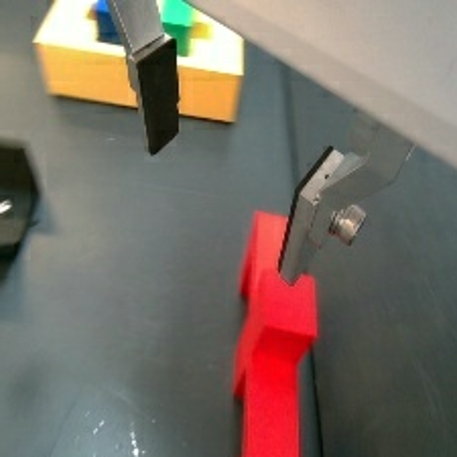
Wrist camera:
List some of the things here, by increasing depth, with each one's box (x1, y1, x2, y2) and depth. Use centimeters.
- green block: [160, 0, 195, 57], 34.7 cm
- blue block: [93, 0, 120, 45], 35.2 cm
- yellow wooden box: [35, 0, 244, 122], 36.2 cm

